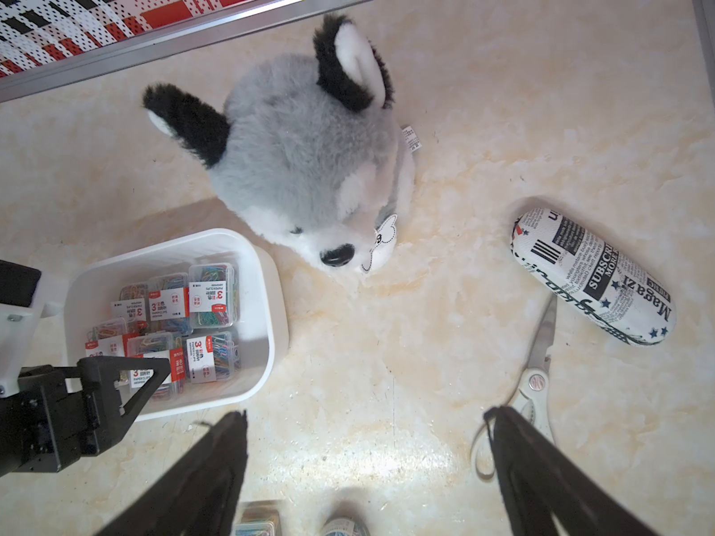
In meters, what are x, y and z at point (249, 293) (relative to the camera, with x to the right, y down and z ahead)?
(-0.132, 0.028, 0.375)

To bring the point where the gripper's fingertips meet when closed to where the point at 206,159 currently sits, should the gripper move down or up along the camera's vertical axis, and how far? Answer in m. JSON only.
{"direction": "up", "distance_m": 0.101}

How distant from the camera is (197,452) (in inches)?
3.01

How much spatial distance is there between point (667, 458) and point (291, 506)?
394mm

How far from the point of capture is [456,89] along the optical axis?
341 mm

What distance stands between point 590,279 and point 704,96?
0.22 m

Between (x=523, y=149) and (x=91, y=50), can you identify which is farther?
(x=91, y=50)

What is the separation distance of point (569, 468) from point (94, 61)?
67.2 centimetres

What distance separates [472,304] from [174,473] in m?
0.31

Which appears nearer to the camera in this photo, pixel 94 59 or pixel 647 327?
pixel 647 327

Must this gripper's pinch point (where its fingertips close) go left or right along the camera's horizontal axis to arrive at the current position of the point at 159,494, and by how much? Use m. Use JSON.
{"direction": "left", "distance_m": 0.045}

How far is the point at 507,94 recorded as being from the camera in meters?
0.33

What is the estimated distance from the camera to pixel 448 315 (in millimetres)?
331

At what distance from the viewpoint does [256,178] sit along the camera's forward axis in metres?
0.15

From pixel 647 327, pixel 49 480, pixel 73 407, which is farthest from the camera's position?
pixel 49 480

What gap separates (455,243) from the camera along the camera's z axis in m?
0.33

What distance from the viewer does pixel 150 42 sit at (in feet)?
1.45

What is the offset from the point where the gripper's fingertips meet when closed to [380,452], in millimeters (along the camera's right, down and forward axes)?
(22, 143, 242)

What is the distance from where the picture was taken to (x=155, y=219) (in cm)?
40.8

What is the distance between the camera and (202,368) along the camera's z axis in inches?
13.86

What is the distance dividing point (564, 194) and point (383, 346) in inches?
9.81

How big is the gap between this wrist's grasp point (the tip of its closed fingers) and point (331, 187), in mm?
105

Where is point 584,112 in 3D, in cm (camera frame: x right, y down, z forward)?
(24.5, -15.7, 31.4)

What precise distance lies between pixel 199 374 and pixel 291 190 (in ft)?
0.96

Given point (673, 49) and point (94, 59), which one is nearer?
point (673, 49)

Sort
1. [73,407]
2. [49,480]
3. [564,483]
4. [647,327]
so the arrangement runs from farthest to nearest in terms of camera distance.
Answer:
1. [49,480]
2. [647,327]
3. [73,407]
4. [564,483]

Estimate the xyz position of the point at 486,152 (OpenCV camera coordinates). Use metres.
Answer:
(0.145, -0.122, 0.331)
